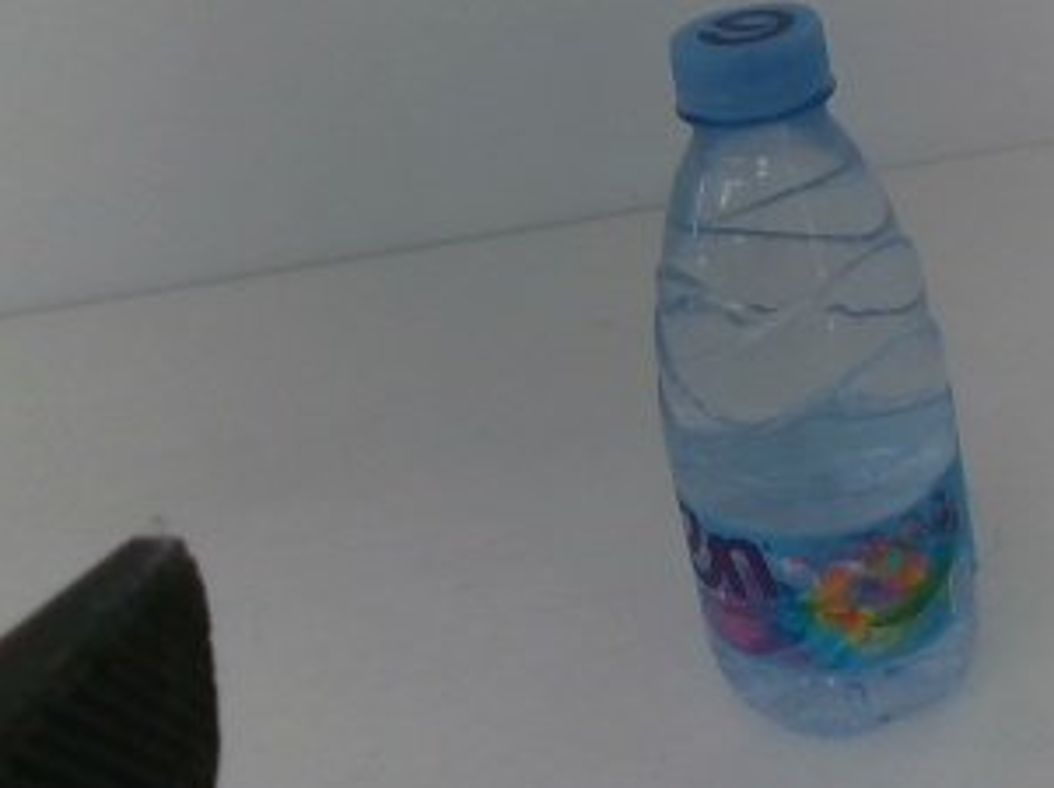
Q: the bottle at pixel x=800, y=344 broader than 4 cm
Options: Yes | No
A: Yes
